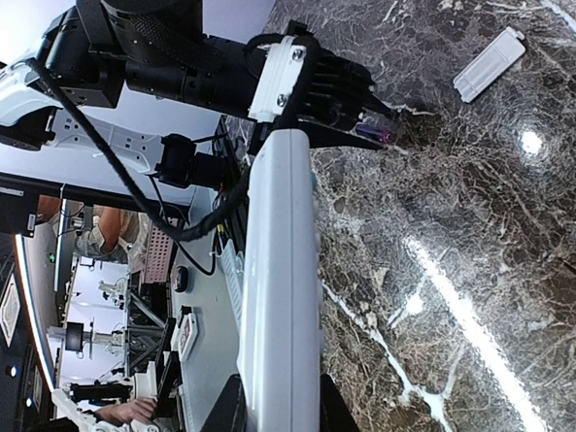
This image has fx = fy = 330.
Say how far point <76, 134> is from point <6, 227>. Answer in cm. Return JSON.

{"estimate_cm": 70.1}

From this vantage point, how far off is point <6, 227> (cm)? Return JSON.

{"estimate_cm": 77.7}

which is deeper point <99, 281> or point <76, 134>
Return JSON.

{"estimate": "point <99, 281>"}

Depth reading at point <234, 174> (cm)? Return JSON.

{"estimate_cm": 57.3}

